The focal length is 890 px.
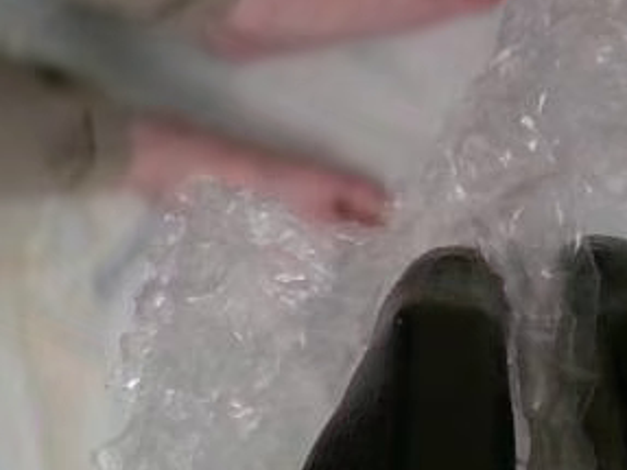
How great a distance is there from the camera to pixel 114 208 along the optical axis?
0.770 m

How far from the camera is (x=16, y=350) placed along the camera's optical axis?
78.9cm

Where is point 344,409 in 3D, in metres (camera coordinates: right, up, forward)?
(0.003, -0.014, 0.072)

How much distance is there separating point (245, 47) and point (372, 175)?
0.457 feet

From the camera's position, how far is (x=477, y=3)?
26.75 inches

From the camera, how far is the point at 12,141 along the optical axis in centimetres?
55.0

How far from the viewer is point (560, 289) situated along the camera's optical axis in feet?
0.308

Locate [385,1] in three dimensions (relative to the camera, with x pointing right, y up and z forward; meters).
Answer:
(0.055, 0.178, 0.668)

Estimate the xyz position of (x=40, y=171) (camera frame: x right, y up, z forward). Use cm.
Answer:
(-16.6, 4.0, 58.0)

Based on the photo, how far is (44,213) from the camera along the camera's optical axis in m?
0.787

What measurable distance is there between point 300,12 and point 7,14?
0.302 m

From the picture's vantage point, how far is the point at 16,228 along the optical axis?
79.3 centimetres

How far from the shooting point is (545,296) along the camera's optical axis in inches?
3.77

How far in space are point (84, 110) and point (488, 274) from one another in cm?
55.5

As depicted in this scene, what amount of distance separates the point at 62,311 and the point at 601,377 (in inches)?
29.32

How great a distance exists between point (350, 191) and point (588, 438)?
625 millimetres

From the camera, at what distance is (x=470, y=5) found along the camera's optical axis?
2.231 ft
